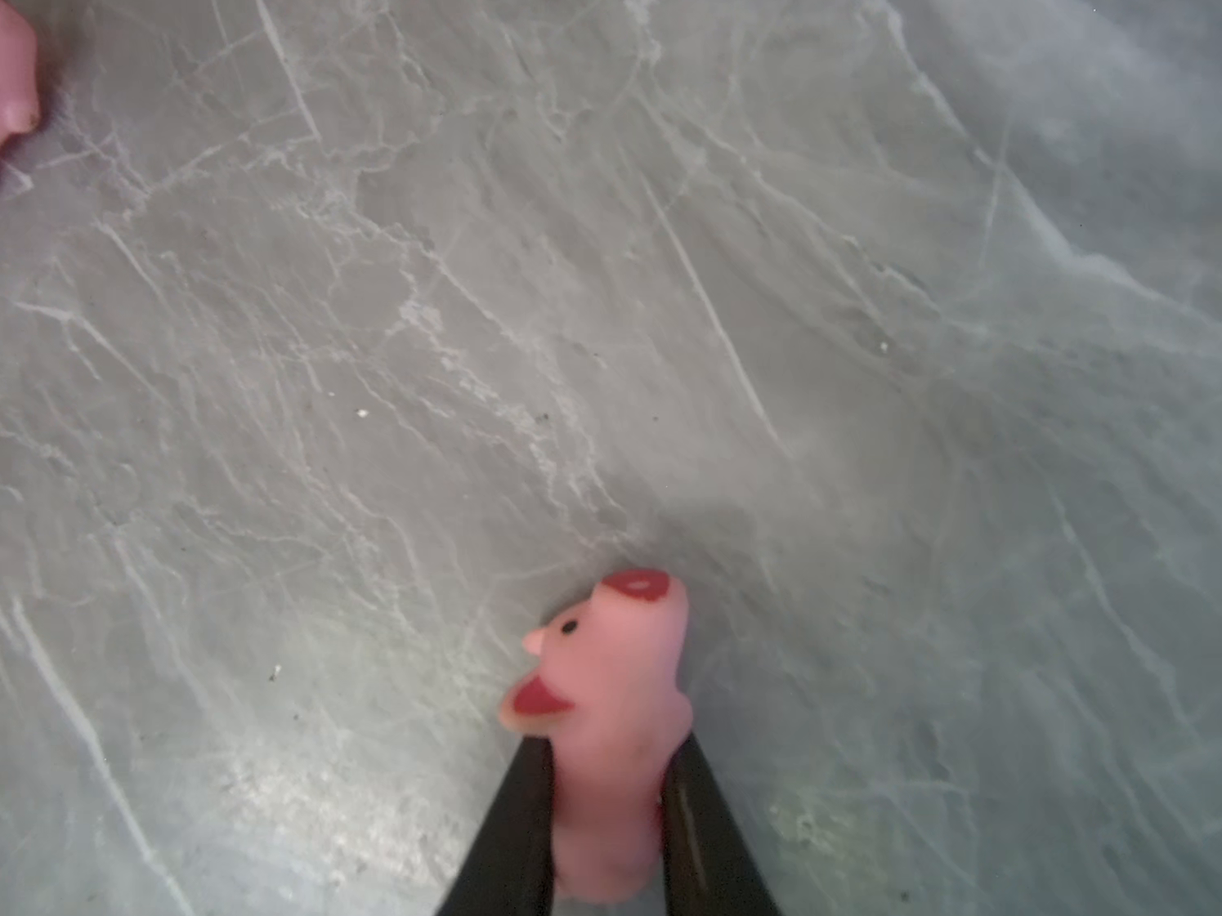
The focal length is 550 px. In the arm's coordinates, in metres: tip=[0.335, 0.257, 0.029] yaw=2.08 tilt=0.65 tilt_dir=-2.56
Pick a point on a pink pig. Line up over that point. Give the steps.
Pink pig: pixel (602, 701)
Going straight down, the gripper lands at: (600, 748)
Offset right in the picture ≈ 0.001 m
Offset up in the picture ≈ 0.010 m
Picture right, in the arm's axes = (cos(yaw), sin(yaw)) = (cos(2.08), sin(2.08)) = (-0.487, 0.873)
Picture up, in the arm's axes = (-sin(yaw), cos(yaw)) = (-0.873, -0.487)
Move = offset right × picture right + offset up × picture up = 0.001 × (-0.487, 0.873) + 0.010 × (-0.873, -0.487) = (-0.009, -0.004) m
Goal = tip + move = (0.335, 0.257) + (-0.009, -0.004) = (0.326, 0.253) m
Length of the move = √((-0.009)² + (-0.004)²) = 0.010 m
Lined up to begin with (within 0.02 m)? 0.010 < 0.02, so yes
